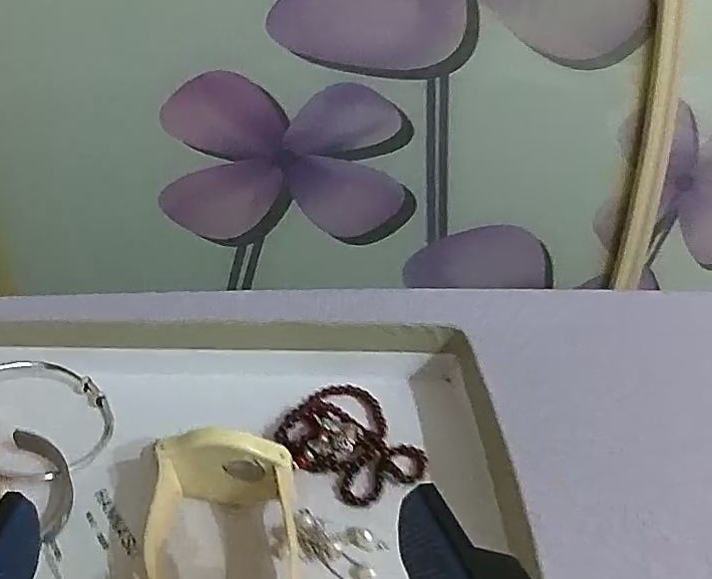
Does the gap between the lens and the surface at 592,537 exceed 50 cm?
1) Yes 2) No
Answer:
2) No
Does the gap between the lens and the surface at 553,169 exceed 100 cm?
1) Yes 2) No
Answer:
2) No
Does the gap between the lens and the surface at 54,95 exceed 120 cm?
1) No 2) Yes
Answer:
1) No
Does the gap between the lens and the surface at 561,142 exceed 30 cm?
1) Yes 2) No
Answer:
1) Yes
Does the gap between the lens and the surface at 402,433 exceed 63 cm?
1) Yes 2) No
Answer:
2) No
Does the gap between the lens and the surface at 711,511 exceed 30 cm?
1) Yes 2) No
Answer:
2) No
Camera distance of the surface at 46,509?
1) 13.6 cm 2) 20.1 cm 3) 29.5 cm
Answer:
2) 20.1 cm
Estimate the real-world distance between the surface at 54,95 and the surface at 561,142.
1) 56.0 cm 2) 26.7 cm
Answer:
1) 56.0 cm
